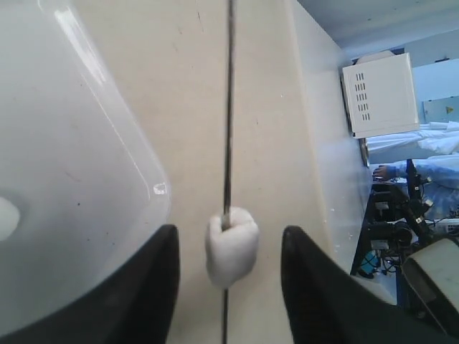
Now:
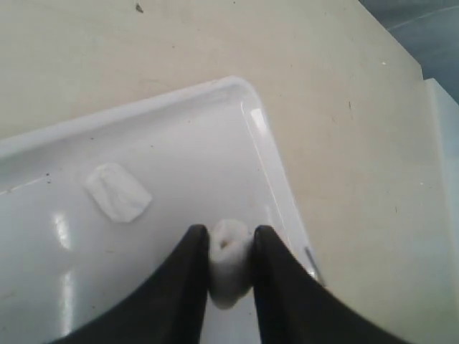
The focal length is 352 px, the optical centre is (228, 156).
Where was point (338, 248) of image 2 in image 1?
[195, 163]
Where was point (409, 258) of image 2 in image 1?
[272, 165]
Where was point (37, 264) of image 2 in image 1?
out of view
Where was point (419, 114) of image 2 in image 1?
[277, 29]
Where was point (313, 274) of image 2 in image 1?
[165, 190]
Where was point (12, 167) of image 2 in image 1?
out of view
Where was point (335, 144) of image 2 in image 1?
[184, 58]
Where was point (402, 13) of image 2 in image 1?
out of view
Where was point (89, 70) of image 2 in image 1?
out of view
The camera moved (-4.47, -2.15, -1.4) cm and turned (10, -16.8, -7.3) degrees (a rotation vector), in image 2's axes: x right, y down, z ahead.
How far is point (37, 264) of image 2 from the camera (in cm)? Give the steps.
Same point in image 1: out of view, so can't triangulate
Estimated depth ≈ 14.7 cm
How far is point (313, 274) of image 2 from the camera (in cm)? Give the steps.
Same point in image 1: (165, 190)
Lens distortion: small
Corrected for the turn = (165, 190) rotated by (-10, 16.8, 7.3) degrees = (261, 251)
Parallax in x = 261 - 313 = -52 px
Pixels from centre = 261 - 228 = 33 px
Depth = (focal length × move right - pixels from centre × move ahead) / parallax = (352 × (-4.47) - 33 × (-1.4)) / (-52) = (-1573.44 - (-46.2)) / (-52) = -1527.24 / (-52) = 29.4 cm
